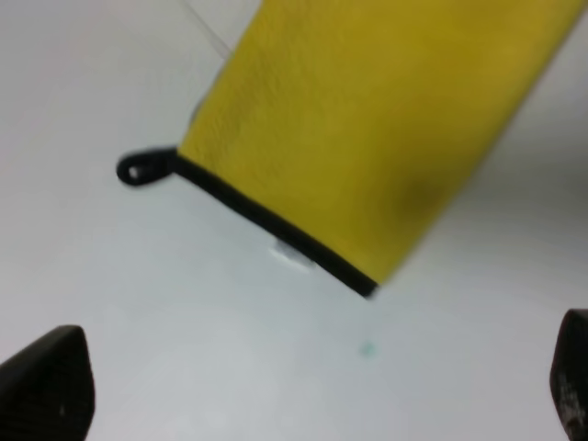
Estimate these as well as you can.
<question>Where is the yellow towel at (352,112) left-right relative to the gripper fingers, and how far? (in inches)</question>
<answer>Right by 1.0 in.</answer>
